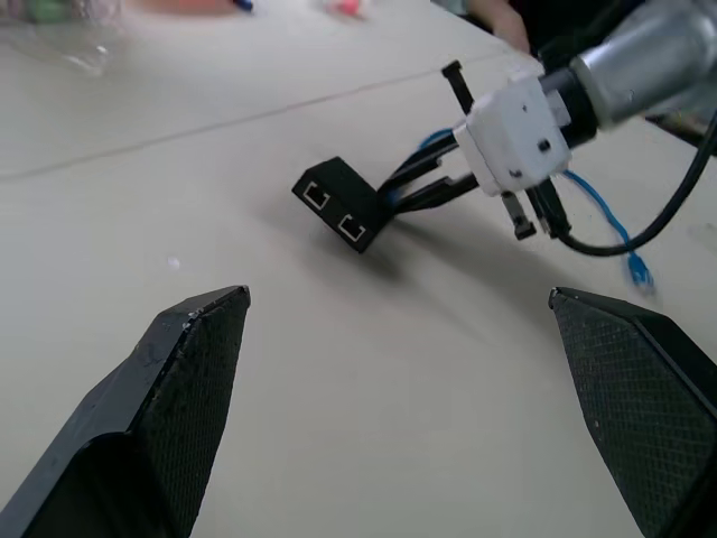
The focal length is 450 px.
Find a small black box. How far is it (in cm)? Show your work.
Position in the image: (329, 187)
Endpoints: (310, 168), (377, 232)
Size in pixels = √((377 - 310)² + (232 - 168)²) = 93 px
Actual size ≈ 5.7 cm
Depth = focal length × actual size / size in pixels = 450 × 5.7 / 93 = 27.6 cm
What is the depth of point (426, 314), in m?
0.264
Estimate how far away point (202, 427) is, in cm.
7.3
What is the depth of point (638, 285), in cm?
35.3
